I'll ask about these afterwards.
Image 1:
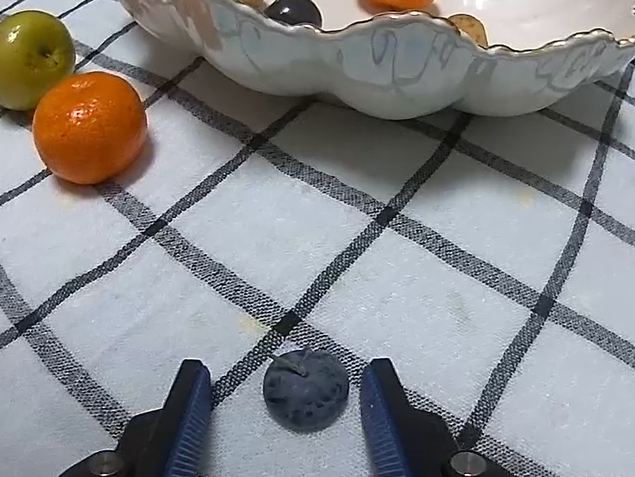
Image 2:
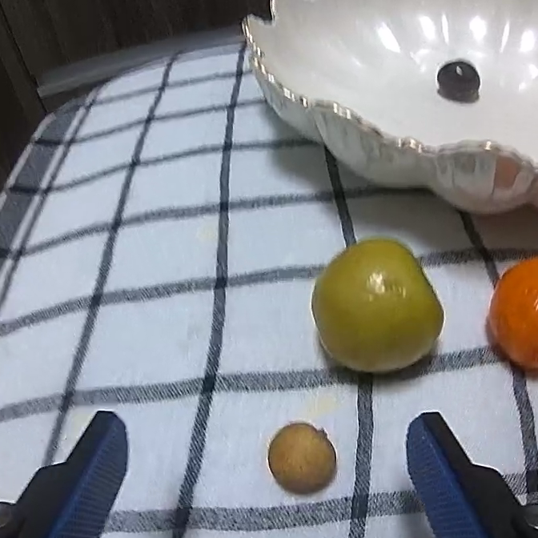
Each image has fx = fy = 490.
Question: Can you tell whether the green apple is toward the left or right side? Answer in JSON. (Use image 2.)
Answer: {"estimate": "right"}

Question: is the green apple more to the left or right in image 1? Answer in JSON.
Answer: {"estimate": "left"}

